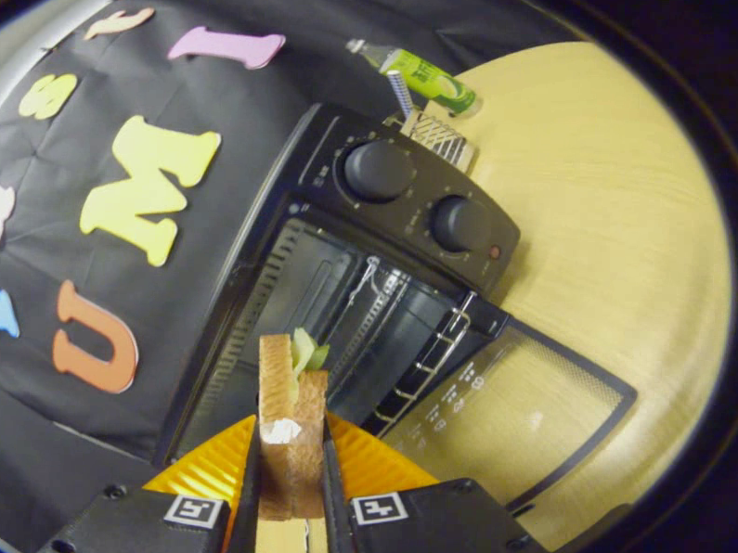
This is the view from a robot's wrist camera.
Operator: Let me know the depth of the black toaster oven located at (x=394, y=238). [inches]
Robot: 6.7 in
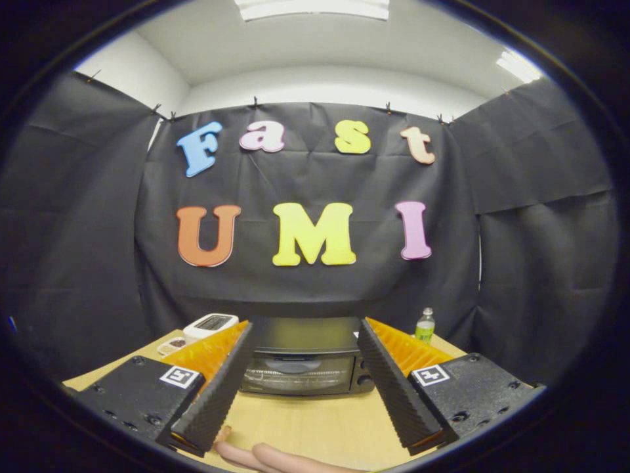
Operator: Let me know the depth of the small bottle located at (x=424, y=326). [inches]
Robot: 20.2 in
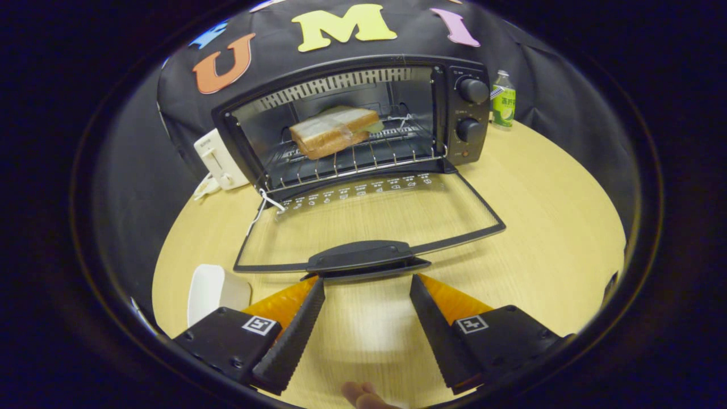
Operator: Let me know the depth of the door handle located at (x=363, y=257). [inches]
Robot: 5.7 in
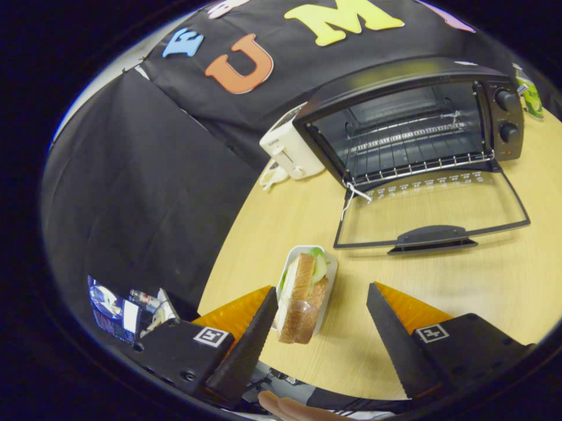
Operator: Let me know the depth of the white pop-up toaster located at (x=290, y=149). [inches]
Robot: 16.1 in
